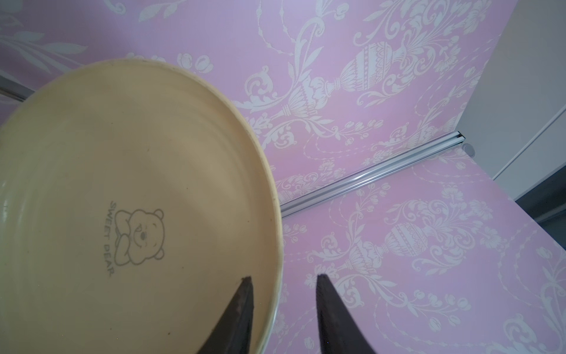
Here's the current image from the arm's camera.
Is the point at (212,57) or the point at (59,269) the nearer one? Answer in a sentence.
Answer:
The nearer to the camera, of the point at (212,57) and the point at (59,269), is the point at (59,269).
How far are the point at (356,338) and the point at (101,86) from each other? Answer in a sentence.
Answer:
Taking depth into account, the point at (356,338) and the point at (101,86) are 17.7 cm apart.
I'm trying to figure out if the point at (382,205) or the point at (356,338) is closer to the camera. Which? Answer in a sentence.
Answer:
Looking at the point at (382,205) and the point at (356,338), the camera sits closer to the point at (356,338).
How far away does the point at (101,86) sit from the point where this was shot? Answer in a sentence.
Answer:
In this image, the depth of the point at (101,86) is roughly 12.2 cm.
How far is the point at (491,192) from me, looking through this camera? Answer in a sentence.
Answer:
The z-distance from the camera to the point at (491,192) is 50.8 cm.
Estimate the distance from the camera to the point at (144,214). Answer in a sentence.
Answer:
The range from the camera to the point at (144,214) is 13.1 cm.
